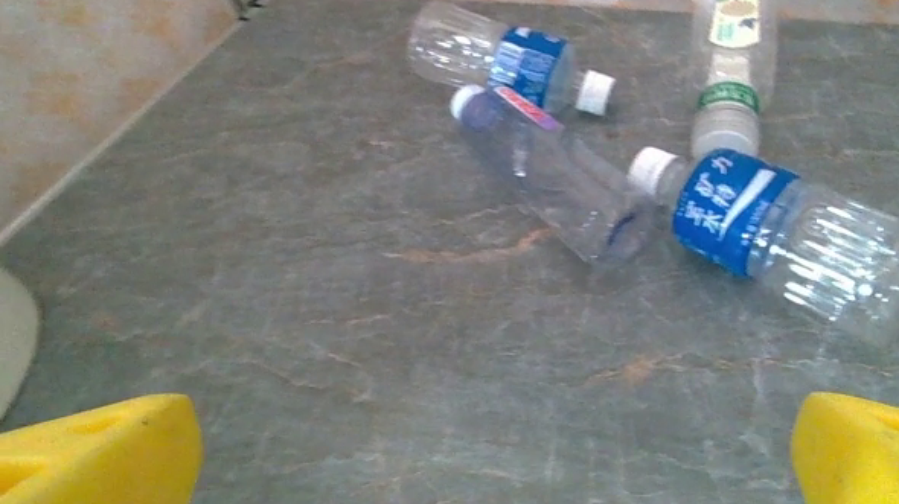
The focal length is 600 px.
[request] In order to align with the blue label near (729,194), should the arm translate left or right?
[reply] right
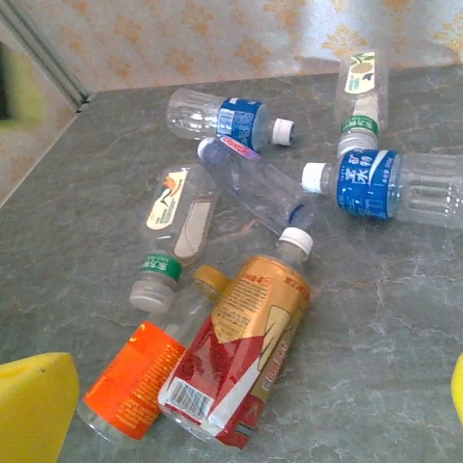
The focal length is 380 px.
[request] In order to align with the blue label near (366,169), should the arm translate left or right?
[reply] right
